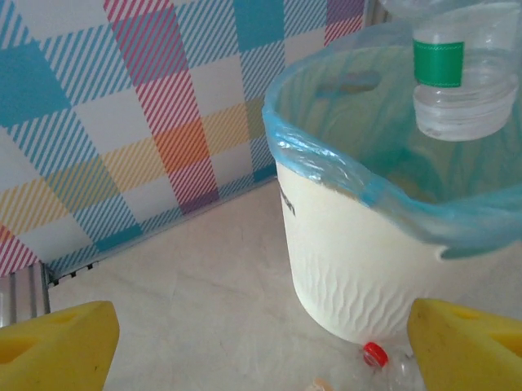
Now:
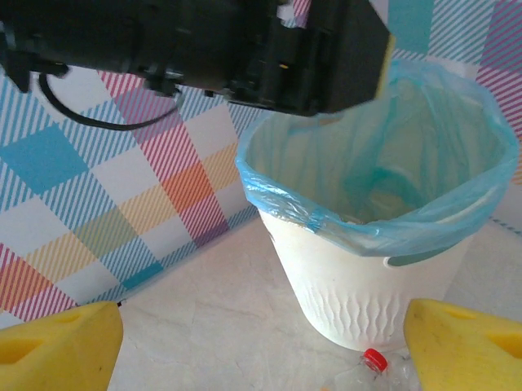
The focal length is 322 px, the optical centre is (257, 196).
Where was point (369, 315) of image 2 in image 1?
[385, 309]
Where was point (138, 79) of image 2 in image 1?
[144, 4]
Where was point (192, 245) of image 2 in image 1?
[178, 211]
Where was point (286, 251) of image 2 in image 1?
[309, 227]
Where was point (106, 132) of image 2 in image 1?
[97, 64]
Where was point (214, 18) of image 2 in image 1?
out of view
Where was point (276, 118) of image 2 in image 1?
[307, 72]
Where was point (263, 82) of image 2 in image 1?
moved
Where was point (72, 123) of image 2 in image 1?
[56, 45]
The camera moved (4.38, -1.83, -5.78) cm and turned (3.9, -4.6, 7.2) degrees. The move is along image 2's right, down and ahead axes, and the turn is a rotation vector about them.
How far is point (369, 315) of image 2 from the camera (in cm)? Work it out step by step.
Match in image 1: (385, 309)
Lens distortion: small
Corrected for the turn = (385, 309) rotated by (-3.9, 4.6, -7.2) degrees = (435, 319)
Parallax in x = 435 - 369 = 66 px
Pixels from centre = 435 - 257 = 178 px
Depth = (focal length * move right - pixels from centre * move ahead) / parallax = (322 * 4.38 - 178 * (-5.78)) / 66 = (1410.36 - (-1028.84)) / 66 = 2439.2 / 66 = 37.0 cm
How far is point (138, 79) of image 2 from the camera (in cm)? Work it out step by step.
Match in image 1: (144, 4)
Lens distortion: small
Corrected for the turn = (144, 4) rotated by (-3.9, 4.6, -7.2) degrees = (155, 50)
Parallax in y = 50 - 79 = -29 px
Pixels from centre = 50 - 196 = -146 px
Depth = (focal length * move down - pixels from centre * move ahead) / parallax = (322 * (-1.83) - (-146) * (-5.78)) / (-29) = (-589.26 - 843.88) / (-29) = -1433.14 / (-29) = 49.4 cm
